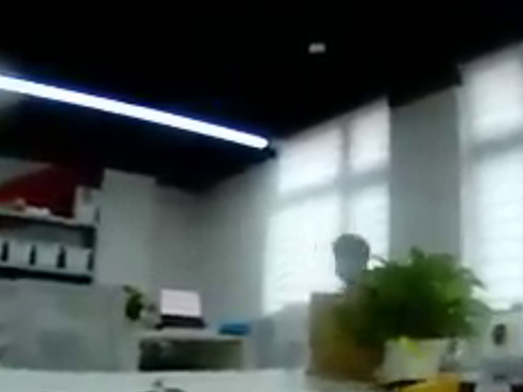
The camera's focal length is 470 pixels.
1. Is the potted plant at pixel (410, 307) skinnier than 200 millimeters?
nope
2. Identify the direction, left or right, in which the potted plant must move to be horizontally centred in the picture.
left
